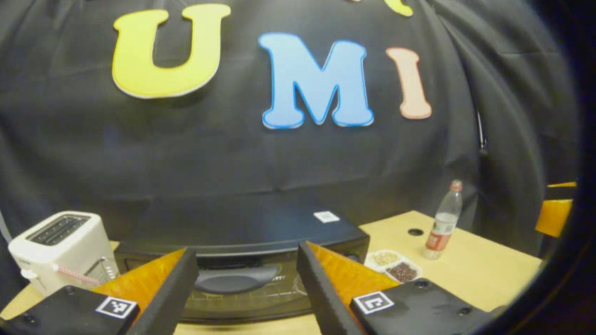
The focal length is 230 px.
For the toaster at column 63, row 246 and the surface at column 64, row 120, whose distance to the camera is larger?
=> Looking at the toaster at column 63, row 246 and the surface at column 64, row 120, the one further back is the surface at column 64, row 120.
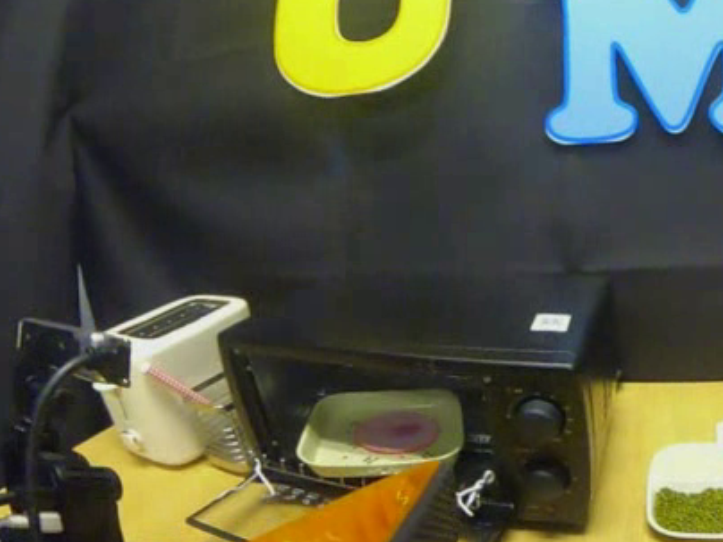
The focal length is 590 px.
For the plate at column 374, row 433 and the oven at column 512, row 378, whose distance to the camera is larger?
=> Looking at the plate at column 374, row 433 and the oven at column 512, row 378, the one further back is the plate.
